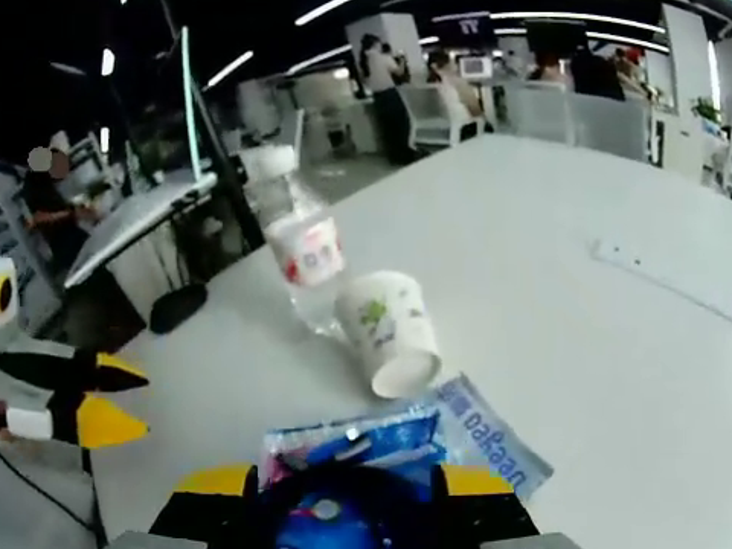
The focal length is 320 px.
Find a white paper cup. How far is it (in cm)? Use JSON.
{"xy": [382, 311], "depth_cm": 22.9}
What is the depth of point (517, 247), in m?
0.337
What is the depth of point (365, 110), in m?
3.250
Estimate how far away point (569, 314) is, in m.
0.241
